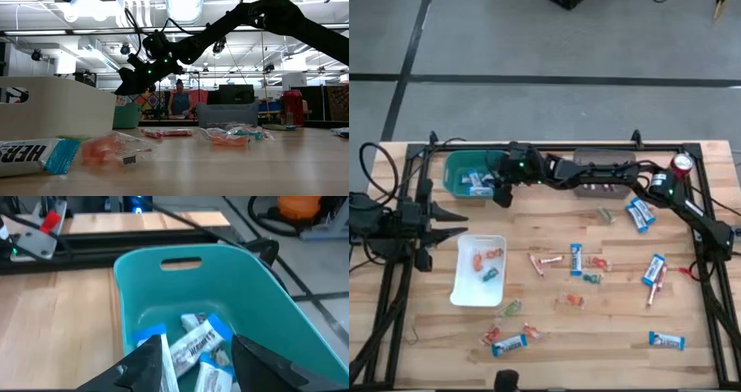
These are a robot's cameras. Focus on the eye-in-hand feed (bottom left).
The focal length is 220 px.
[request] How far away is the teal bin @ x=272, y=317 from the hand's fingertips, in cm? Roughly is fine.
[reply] Approximately 12 centimeters.
